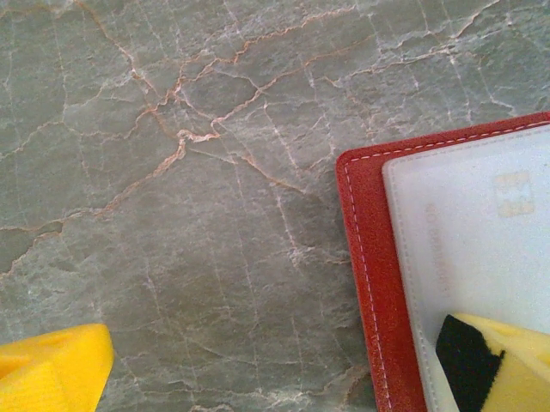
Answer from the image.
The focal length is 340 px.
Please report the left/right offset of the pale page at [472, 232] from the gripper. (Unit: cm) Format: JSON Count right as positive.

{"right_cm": 5}

